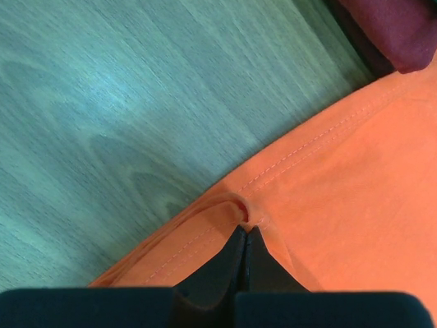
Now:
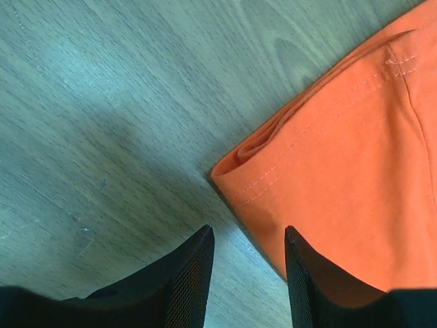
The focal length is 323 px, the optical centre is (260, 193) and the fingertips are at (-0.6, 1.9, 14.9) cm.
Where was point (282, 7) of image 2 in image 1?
[139, 143]
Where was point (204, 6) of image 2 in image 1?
[50, 156]
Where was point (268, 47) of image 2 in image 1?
[124, 181]
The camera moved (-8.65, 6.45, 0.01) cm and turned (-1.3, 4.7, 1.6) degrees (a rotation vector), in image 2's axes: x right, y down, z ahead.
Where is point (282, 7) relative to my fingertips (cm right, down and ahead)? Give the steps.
Match in image 1: (139, 143)
Lens distortion: small
With the camera's turn undone = (139, 143) rotated by (1.3, -4.7, -1.6) degrees = (106, 137)
Disparity in x = 106 − 282 = -176 px
Pixels from centre = 106 − 260 = -154 px
Depth = (focal length × move right − pixels from centre × move ahead) / disparity = (323 × (-8.65) − (-154) × 0.01) / (-176) = (-2793.95 − (-1.54)) / (-176) = -2792.41 / (-176) = 15.9 cm
Right of the camera = (x − centre x) × depth / focal length = (282 − 260) × 15.9 / 323 = 1.1 cm
Down from the camera = (y − centre y) × depth / focal length = (7 − 193) × 15.9 / 323 = -9.2 cm
From the fingertips = (right, down, depth) − fingertips = (1.1, -9.2, 15.9) − (-0.6, 1.9, 14.9) = (1.7, -11.1, 1.0) cm
If I closed now, would that point be between the fingertips? no
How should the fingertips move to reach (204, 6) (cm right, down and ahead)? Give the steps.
Match in image 1: (50, 156)
Lens distortion: small
With the camera's turn undone = (50, 156) rotated by (1.3, -4.7, -1.6) degrees = (8, 153)
Disparity in x = 8 − 204 = -196 px
Pixels from centre = 8 − 260 = -252 px
Depth = (focal length × move right − pixels from centre × move ahead) / disparity = (323 × (-8.65) − (-252) × 0.01) / (-196) = (-2793.95 − (-2.52)) / (-196) = -2791.43 / (-196) = 14.2 cm
Right of the camera = (x − centre x) × depth / focal length = (204 − 260) × 14.2 / 323 = -2.5 cm
Down from the camera = (y − centre y) × depth / focal length = (6 − 193) × 14.2 / 323 = -8.2 cm
From the fingertips = (right, down, depth) − fingertips = (-2.5, -8.2, 14.2) − (-0.6, 1.9, 14.9) = (-1.9, -10.1, -0.7) cm
If I closed now, would that point be between the fingertips? no
